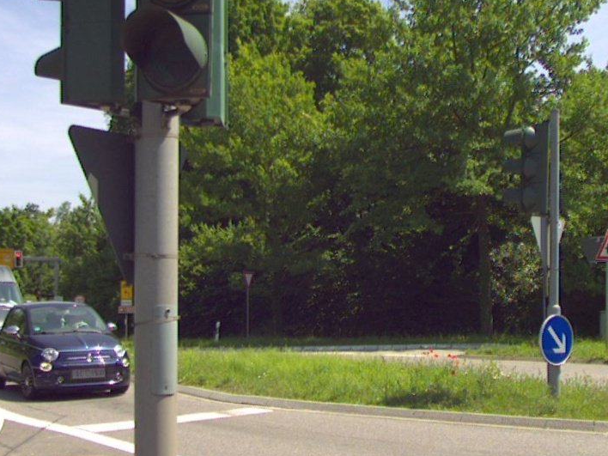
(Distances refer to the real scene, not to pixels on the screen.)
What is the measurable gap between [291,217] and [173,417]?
26796 millimetres

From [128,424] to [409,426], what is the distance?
320 cm

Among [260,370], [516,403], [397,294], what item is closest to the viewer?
[516,403]

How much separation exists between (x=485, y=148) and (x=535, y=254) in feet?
31.4

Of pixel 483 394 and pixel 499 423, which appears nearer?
pixel 499 423

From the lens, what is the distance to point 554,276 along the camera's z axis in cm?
3408

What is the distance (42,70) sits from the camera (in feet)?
13.9

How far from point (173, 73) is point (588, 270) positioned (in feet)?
105

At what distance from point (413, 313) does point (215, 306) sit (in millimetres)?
10585

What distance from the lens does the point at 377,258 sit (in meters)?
40.2

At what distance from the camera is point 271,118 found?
37.5 m

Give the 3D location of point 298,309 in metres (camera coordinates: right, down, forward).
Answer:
(-0.33, 3.94, 42.62)

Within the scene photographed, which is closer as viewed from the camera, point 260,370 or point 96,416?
point 96,416

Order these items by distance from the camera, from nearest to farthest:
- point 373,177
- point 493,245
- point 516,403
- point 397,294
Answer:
point 516,403 < point 373,177 < point 493,245 < point 397,294

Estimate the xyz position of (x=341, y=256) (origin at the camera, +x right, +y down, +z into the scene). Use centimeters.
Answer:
(172, 132, 4087)

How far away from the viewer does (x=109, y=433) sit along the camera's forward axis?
8884 millimetres

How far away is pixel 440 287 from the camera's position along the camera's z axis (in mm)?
40544

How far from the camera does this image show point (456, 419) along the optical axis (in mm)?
9906

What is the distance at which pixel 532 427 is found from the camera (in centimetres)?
931

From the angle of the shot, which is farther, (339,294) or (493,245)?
(339,294)

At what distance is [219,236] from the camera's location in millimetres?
46707

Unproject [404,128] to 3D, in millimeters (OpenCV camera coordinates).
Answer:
(3708, -3578, 32764)

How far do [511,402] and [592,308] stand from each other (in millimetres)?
29890
